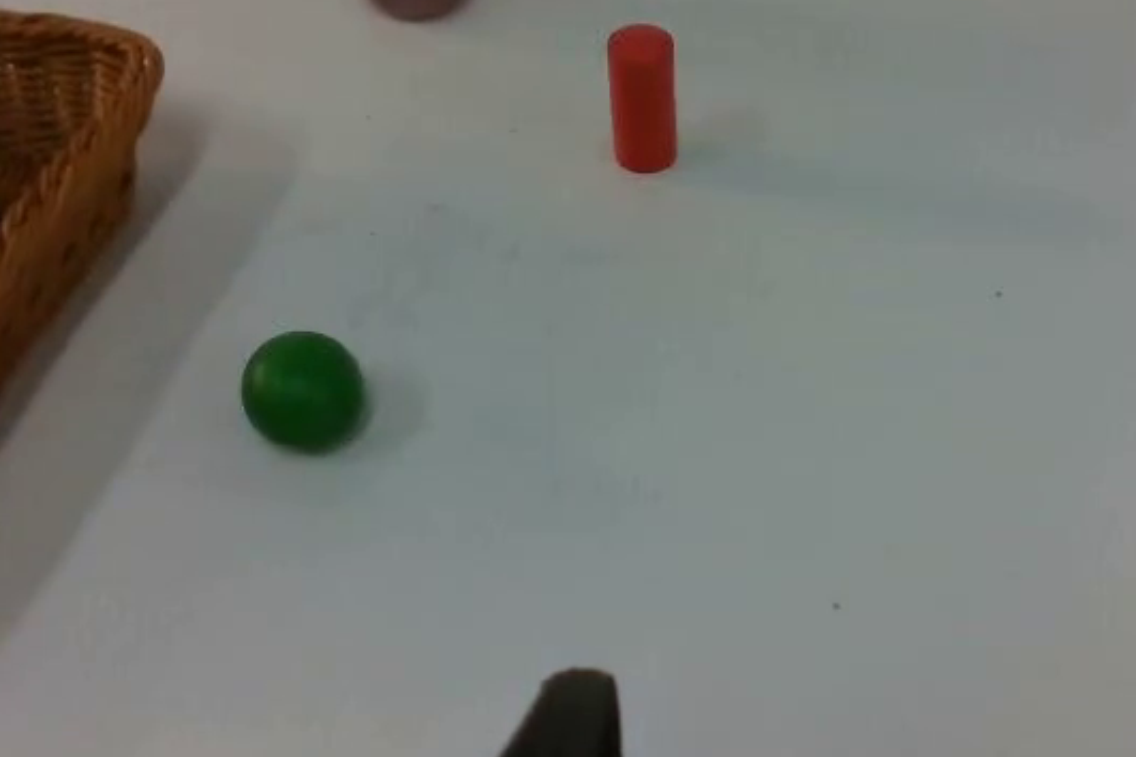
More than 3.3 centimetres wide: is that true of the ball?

Yes

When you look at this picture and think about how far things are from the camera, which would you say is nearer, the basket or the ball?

The ball

